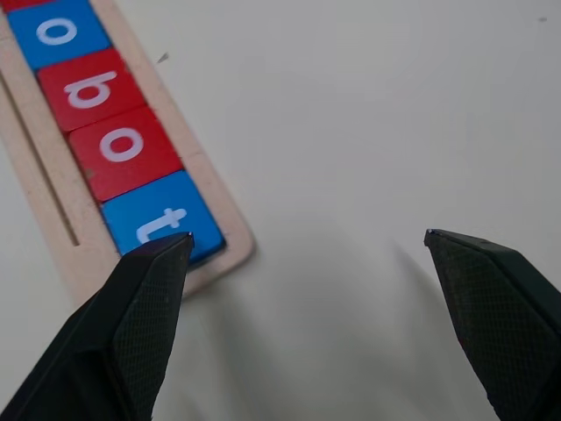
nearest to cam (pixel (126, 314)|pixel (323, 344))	Pixel (126, 314)
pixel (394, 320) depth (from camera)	128 millimeters
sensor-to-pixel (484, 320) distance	75 millimeters
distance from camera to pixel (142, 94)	145 millimeters
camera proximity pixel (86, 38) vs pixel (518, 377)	Pixel (518, 377)
